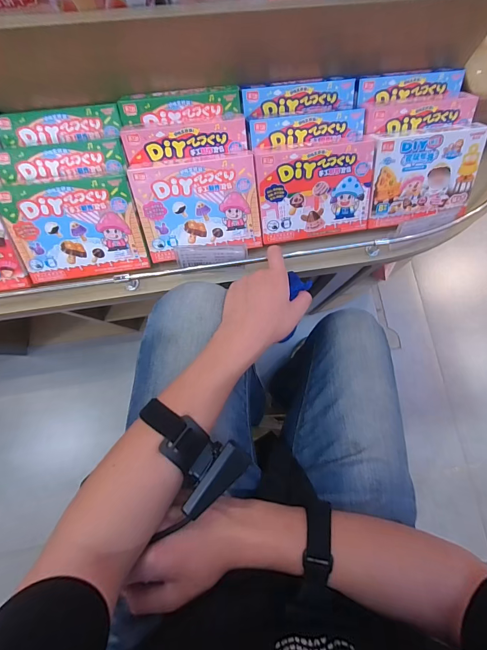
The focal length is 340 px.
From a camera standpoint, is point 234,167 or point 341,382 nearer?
point 234,167

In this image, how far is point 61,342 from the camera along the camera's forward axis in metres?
1.137

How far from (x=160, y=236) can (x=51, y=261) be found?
0.142 metres

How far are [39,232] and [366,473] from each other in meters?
0.506

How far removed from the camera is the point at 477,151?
1.292 feet

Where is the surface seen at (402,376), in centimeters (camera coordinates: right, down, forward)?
(49.5, 14.1, 105.0)

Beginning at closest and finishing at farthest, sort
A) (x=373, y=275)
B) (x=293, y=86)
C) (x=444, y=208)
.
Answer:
(x=293, y=86) → (x=444, y=208) → (x=373, y=275)

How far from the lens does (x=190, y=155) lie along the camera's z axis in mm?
398

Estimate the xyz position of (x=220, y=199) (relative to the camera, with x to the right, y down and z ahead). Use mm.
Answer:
(-29, -164, 408)

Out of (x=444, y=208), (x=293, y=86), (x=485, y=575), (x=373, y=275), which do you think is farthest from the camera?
(x=373, y=275)

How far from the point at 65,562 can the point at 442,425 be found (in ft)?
3.417

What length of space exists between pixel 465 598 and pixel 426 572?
3.0 cm

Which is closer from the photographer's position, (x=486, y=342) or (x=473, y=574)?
(x=473, y=574)

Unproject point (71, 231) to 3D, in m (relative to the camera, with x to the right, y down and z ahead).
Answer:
(-0.212, -0.122, 0.417)

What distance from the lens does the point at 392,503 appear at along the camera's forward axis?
1.489 ft

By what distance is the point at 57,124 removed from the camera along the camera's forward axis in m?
0.398

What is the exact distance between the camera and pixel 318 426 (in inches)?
19.88

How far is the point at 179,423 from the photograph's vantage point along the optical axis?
33.5 cm

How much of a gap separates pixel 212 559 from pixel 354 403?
25.3 centimetres

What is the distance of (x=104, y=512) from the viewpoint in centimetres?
31.9

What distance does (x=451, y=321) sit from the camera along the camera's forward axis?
108.9 cm

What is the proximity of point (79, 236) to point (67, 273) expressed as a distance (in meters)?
0.059

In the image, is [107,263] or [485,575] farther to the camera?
[107,263]
